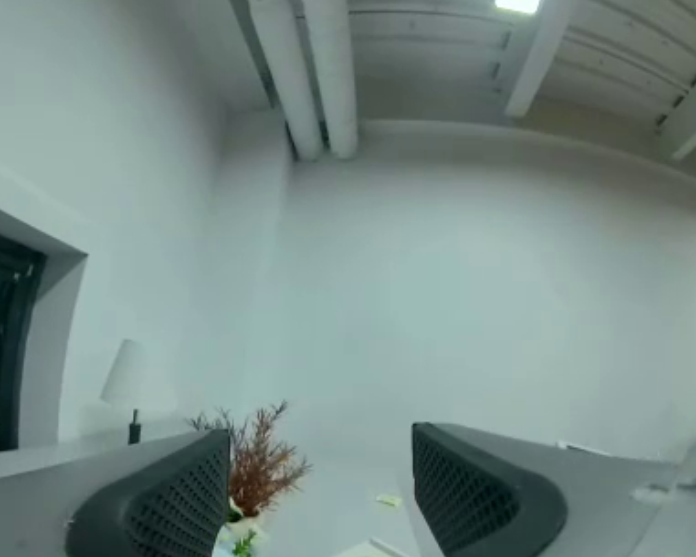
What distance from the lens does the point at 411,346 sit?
1317mm

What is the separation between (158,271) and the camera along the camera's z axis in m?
0.965

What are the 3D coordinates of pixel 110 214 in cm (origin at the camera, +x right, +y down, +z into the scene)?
(-79.2, -22.4, 71.7)

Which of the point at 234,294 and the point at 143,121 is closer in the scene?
the point at 143,121

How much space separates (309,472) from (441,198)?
146.2 centimetres

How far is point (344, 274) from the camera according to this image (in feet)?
4.662

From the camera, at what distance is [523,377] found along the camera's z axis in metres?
1.256

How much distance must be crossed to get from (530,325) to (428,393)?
0.645 m

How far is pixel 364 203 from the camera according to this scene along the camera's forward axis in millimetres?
1530

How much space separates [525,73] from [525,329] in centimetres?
139.0

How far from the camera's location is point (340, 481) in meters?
0.723

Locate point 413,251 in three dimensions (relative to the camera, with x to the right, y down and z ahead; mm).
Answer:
(346, -144, 1445)

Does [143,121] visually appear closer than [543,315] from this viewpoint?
Yes

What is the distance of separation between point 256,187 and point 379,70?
3.717 ft

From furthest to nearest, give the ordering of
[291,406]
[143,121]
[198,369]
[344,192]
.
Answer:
[344,192]
[291,406]
[198,369]
[143,121]

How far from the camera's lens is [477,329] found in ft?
4.359

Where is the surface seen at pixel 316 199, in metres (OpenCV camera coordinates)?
(-0.173, -0.455, 1.548)

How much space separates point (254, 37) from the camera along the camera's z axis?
1144 millimetres

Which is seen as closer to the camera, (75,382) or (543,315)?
(75,382)

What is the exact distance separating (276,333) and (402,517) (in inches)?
39.30

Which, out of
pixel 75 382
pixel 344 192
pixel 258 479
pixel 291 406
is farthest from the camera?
pixel 344 192

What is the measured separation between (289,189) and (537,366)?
5.464 ft

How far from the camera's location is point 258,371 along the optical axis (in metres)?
1.184
